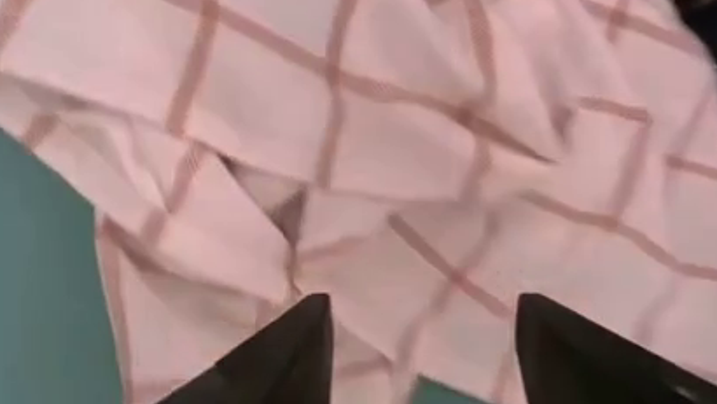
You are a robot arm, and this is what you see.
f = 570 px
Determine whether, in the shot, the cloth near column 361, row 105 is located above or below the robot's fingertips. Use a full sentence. In the shot, the cloth near column 361, row 105 is above the robot's fingertips.
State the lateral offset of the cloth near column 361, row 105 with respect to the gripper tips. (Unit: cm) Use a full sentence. Seen from the wrist camera, the cloth near column 361, row 105 is offset from the fingertips by 1.5 cm to the left.
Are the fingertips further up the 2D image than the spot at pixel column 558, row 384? Yep.
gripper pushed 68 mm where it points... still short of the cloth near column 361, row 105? Yep
